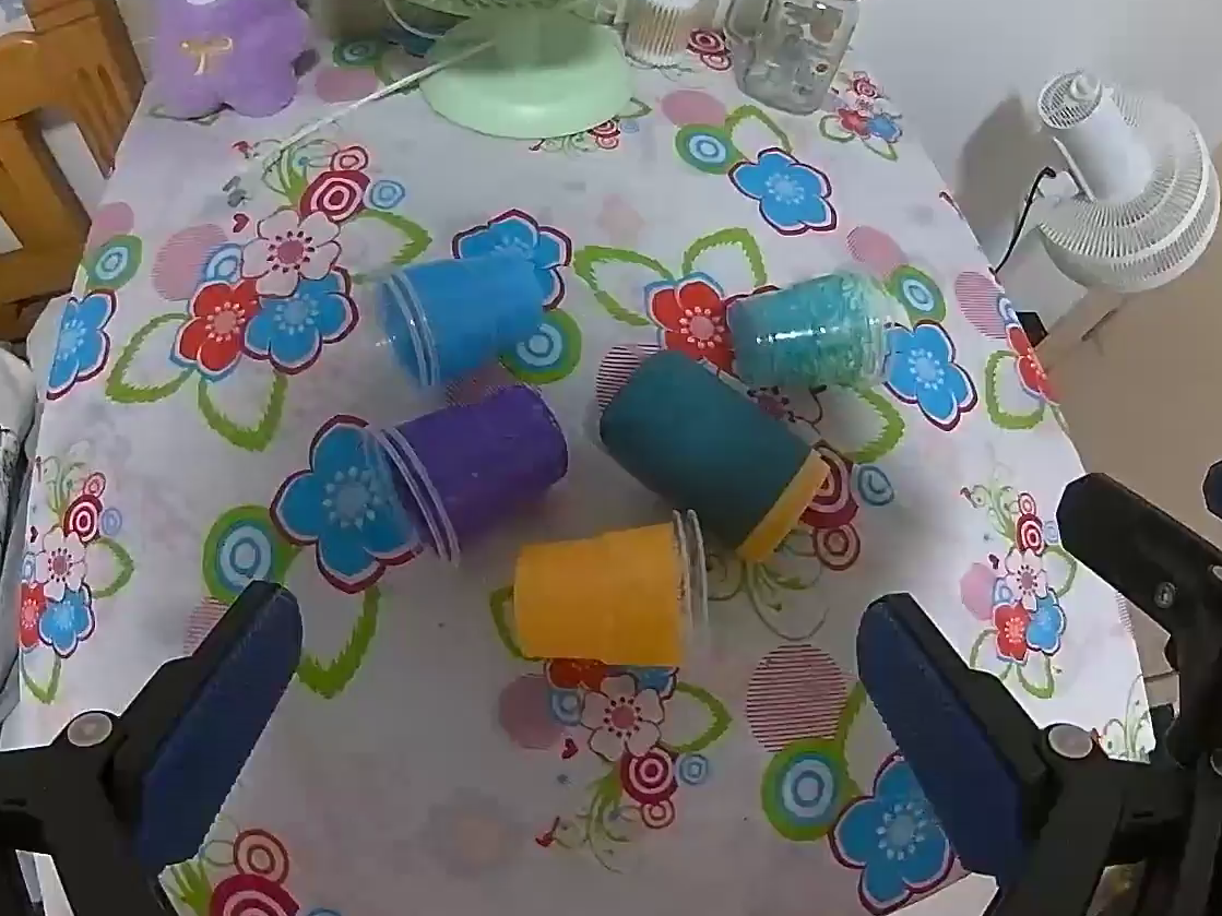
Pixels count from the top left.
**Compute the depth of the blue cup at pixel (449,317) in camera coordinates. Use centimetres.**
32.5

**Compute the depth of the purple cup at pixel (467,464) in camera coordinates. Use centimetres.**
28.7

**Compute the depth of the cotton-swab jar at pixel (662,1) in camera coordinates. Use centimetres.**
48.4

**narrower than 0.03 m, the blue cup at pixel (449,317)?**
no

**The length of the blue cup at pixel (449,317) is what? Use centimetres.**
9.0

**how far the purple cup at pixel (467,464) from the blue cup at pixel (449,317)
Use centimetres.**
8.0

